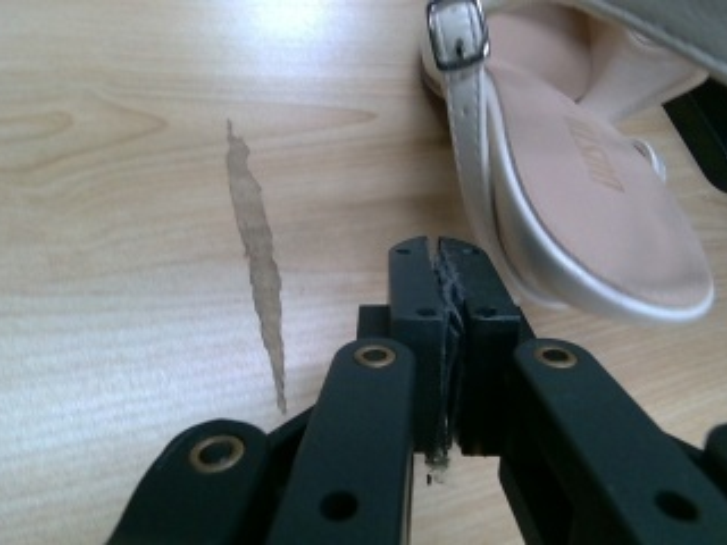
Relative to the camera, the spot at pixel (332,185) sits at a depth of 16.3 centimeters.
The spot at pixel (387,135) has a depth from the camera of 17.8 centimeters.
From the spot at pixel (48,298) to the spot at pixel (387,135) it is 11.6 centimeters.
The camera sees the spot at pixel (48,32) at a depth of 15.5 centimeters.
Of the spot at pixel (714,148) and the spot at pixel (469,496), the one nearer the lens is the spot at pixel (469,496).
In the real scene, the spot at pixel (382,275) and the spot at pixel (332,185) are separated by 3.5 centimeters, point to point.
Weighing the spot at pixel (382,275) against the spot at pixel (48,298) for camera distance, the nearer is the spot at pixel (48,298).
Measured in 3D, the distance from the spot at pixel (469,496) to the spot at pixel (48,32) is 18.6 centimeters.
